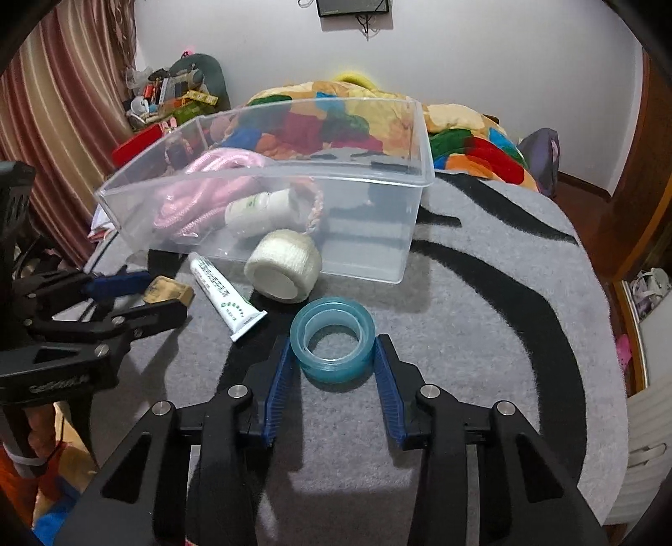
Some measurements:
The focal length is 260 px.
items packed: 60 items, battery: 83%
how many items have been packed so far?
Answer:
60 items
If I drew a straight line from the white tape roll @ column 283, row 266 to the patchwork quilt @ column 462, row 138, how long would it be?
Answer:
640 millimeters.
Give the depth of the patchwork quilt @ column 462, row 138 relative to the camera.
Answer:
525 millimeters.
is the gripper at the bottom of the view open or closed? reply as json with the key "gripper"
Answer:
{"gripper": "open"}
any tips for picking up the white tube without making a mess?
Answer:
grip it gently, don't squeeze
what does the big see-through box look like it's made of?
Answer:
clear plastic
